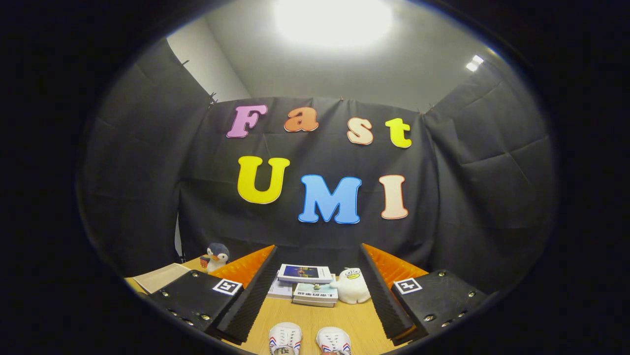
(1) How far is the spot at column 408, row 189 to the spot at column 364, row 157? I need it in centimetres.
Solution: 38.2
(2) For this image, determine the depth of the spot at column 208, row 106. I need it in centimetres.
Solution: 107.6
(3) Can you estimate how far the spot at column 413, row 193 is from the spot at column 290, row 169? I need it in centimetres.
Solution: 82.1
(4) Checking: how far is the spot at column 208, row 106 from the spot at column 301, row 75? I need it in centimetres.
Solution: 181.4
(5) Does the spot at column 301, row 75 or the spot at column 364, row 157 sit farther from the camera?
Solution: spot at column 301, row 75
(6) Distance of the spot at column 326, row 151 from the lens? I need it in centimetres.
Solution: 104.9
